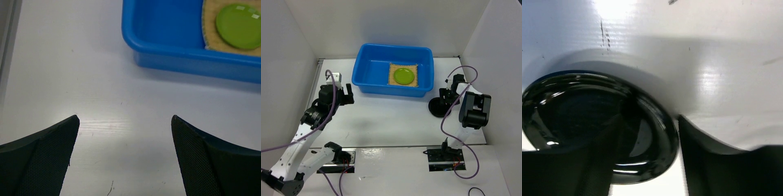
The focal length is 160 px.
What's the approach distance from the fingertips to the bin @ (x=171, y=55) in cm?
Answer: 16.3
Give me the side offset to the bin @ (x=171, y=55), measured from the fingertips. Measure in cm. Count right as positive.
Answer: +7.8
